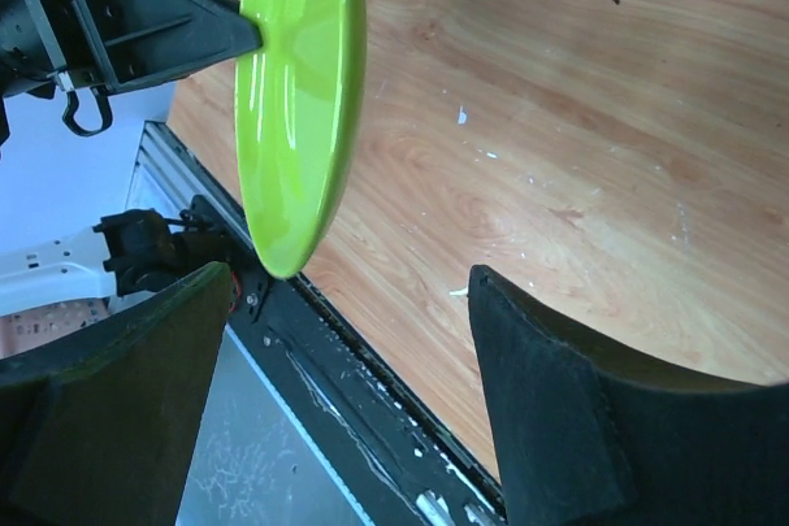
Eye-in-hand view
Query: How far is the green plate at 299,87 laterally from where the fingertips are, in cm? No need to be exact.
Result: Just about 2 centimeters left.
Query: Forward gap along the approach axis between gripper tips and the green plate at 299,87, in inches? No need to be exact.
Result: Roughly 4 inches.
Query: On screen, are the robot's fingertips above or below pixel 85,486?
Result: The robot's fingertips appear above pixel 85,486 in the picture.
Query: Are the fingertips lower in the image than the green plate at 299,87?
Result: Yes.
